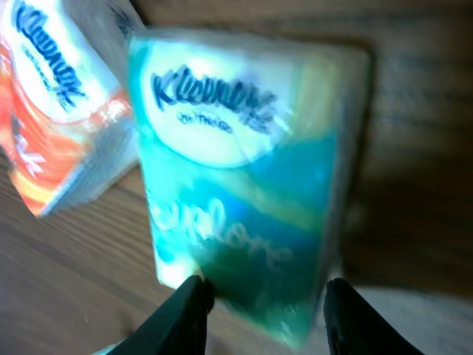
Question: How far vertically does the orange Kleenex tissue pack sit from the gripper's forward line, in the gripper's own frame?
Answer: 5.5 cm up

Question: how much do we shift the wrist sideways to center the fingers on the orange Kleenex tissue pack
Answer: 6.2 cm to the left

